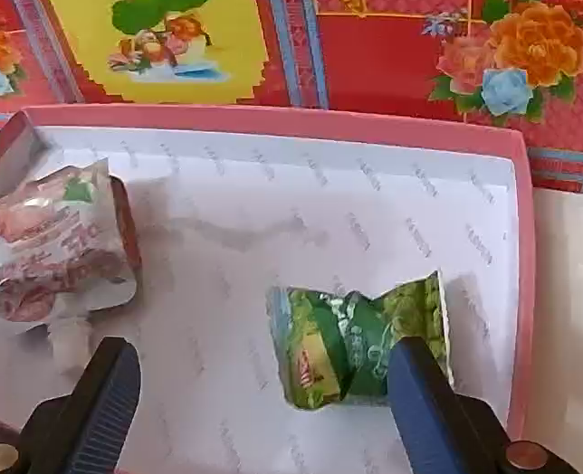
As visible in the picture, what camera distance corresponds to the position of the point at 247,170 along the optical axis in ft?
0.920

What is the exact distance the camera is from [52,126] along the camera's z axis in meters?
0.306

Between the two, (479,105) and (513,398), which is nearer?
(513,398)

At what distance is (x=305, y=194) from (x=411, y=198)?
50mm

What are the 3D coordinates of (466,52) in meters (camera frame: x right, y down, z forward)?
(0.074, -0.076, 0.215)

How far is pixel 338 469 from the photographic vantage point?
18.0 centimetres

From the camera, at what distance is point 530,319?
0.174 metres

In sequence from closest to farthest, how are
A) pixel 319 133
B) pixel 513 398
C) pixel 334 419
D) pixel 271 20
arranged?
1. pixel 513 398
2. pixel 334 419
3. pixel 271 20
4. pixel 319 133

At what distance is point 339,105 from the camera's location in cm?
25.7

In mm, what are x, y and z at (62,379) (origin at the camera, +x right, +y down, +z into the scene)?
(-96, 62, 216)

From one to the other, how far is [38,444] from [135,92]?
24.0 centimetres

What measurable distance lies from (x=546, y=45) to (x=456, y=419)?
172mm

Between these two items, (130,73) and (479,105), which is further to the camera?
(130,73)

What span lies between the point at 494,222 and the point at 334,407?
108mm

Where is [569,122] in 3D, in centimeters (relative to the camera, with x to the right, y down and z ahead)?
(12.5, -4.9, 22.3)

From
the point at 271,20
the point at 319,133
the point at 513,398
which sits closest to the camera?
the point at 513,398

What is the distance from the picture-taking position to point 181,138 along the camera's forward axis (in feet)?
0.942

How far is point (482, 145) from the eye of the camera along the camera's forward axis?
235 millimetres

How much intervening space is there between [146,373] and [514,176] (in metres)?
0.176

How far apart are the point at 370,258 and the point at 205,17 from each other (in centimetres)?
13.1

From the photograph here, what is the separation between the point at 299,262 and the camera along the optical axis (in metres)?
0.238

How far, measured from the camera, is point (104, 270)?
0.226 metres

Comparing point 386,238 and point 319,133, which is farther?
point 319,133
